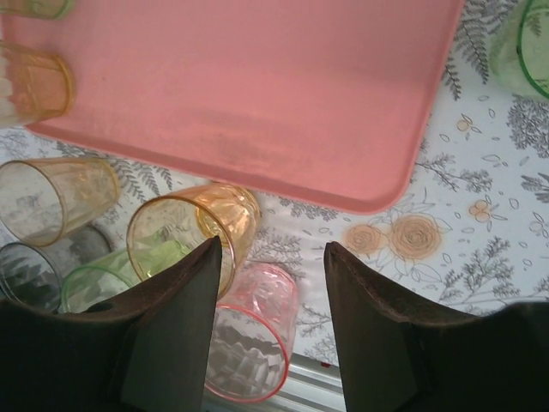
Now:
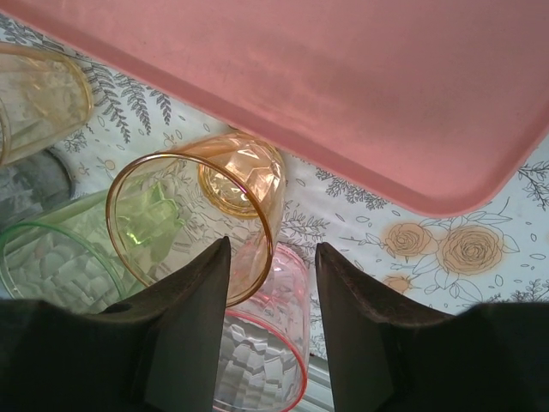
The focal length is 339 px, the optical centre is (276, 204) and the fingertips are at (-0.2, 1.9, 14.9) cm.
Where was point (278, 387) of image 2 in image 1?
[262, 377]
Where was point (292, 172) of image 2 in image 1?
[263, 205]
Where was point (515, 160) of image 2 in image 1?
[411, 158]
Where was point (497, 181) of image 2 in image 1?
[407, 176]
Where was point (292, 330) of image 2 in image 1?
[278, 331]
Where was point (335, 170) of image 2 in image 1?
[292, 195]
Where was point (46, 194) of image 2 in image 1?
[94, 256]
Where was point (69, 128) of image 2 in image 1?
[105, 205]
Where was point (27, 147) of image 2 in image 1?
[78, 219]
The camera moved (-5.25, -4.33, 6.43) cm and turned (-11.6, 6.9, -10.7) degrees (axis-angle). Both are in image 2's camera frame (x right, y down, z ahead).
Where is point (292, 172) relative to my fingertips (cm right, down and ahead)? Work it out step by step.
Same point in image 1: (263, 205)
Lens distortion: small
Corrected for the turn = (263, 205) rotated by (11.6, -6.9, 10.7) degrees = (228, 129)
Parallax in x = 228 - 292 = -64 px
Pixels from centre = 228 - 276 = -48 px
Depth = (focal length * move right - pixels from centre * move ahead) / parallax = (339 * (-5.25) - (-48) * 6.43) / (-64) = (-1779.75 - (-308.64)) / (-64) = -1471.11 / (-64) = 23.0 cm
Right of the camera = (x - centre x) * depth / focal length = (292 - 276) * 23.0 / 339 = 1.1 cm
Down from the camera = (y - centre y) * depth / focal length = (172 - 204) * 23.0 / 339 = -2.2 cm
Offset = (right, down, depth) - fingertips = (1.1, -2.2, 23.0) - (-0.2, 1.9, 14.9) = (1.3, -4.1, 8.1) cm
Would closing now pinch that exact spot? no
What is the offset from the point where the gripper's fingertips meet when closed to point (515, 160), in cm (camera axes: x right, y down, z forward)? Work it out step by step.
Same point in image 1: (411, 158)
Lens distortion: small
Corrected for the turn = (411, 158) rotated by (11.6, -6.9, 10.7) degrees = (383, 112)
Parallax in x = 383 - 515 = -132 px
Pixels from centre = 383 - 276 = 107 px
Depth = (focal length * move right - pixels from centre * move ahead) / parallax = (339 * (-5.25) - 107 * 6.43) / (-132) = (-1779.75 - 688.01) / (-132) = -2467.76 / (-132) = 18.7 cm
Right of the camera ~ 13.4 cm
Down from the camera ~ -2.4 cm
Offset = (right, down, depth) - fingertips = (13.4, -2.4, 18.7) - (-0.2, 1.9, 14.9) = (13.6, -4.3, 3.8) cm
Would closing now pinch that exact spot? no
